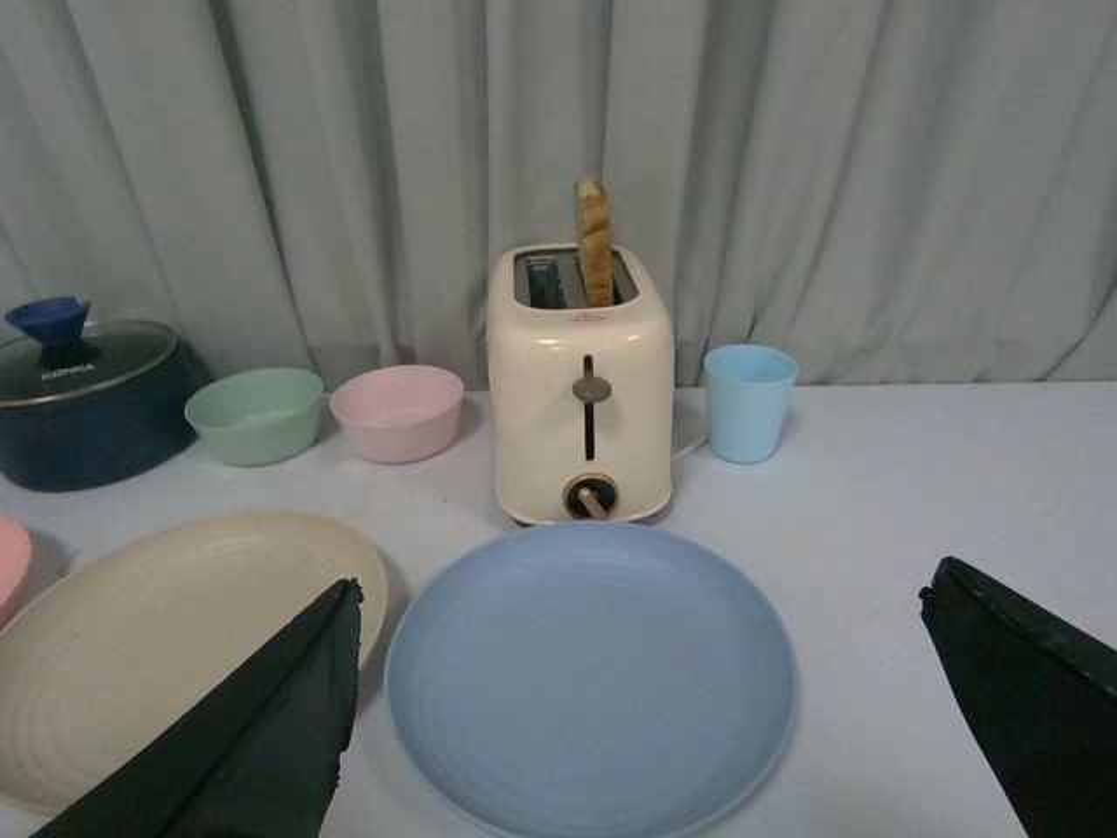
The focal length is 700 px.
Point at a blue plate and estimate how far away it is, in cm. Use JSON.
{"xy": [590, 676], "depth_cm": 39.8}
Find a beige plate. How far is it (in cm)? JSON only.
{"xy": [117, 650], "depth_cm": 41.9}
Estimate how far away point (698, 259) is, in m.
0.624
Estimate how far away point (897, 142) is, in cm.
56.9
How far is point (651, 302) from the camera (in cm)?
47.7
